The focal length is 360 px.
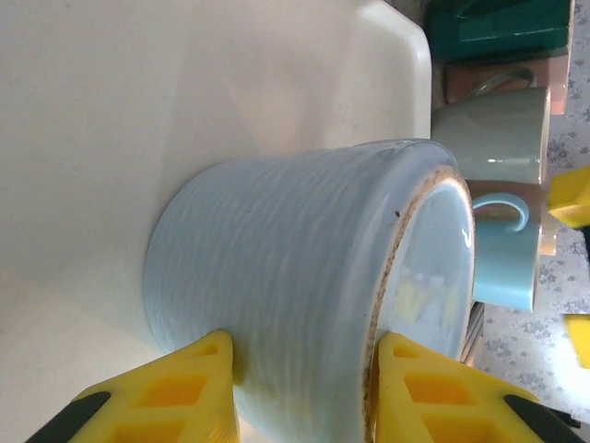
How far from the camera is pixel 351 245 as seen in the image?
0.08 meters

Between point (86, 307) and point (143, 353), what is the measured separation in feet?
0.09

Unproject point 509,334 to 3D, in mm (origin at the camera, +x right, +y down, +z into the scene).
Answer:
(435, 233, 743)

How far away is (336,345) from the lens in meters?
0.07

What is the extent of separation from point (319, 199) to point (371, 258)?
0.02 metres

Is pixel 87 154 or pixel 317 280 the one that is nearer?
pixel 317 280

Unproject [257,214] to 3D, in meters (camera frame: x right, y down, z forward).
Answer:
(-0.011, -0.002, 0.097)

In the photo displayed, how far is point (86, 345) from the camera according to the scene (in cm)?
11.0

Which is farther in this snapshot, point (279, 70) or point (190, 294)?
point (279, 70)

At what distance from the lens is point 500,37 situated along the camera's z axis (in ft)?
1.00

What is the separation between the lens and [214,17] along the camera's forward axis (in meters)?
0.14

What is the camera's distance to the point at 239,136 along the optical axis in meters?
0.16

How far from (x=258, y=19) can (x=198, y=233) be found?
0.349 ft

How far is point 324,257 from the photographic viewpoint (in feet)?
0.26

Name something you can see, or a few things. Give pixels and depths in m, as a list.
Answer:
- ribbed side wall (277, 239): 0.088 m

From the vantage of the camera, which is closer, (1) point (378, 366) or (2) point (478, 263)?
(1) point (378, 366)

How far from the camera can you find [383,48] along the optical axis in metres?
0.26
